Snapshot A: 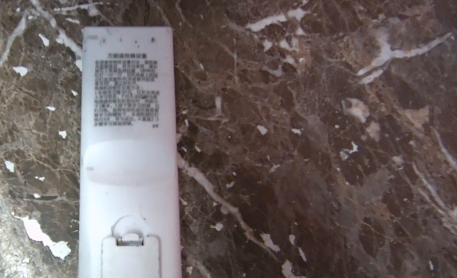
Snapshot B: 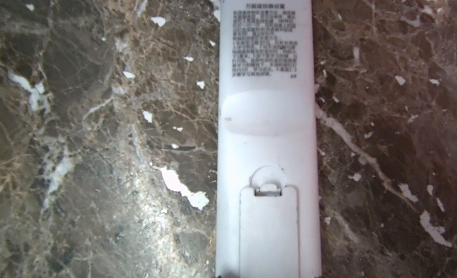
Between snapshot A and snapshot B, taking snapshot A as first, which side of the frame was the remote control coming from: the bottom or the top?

the bottom

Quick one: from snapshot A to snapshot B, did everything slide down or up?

up

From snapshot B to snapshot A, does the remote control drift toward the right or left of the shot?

left

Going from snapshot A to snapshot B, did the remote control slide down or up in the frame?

up

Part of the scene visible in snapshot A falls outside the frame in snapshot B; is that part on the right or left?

right

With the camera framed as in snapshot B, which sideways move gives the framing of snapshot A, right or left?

right

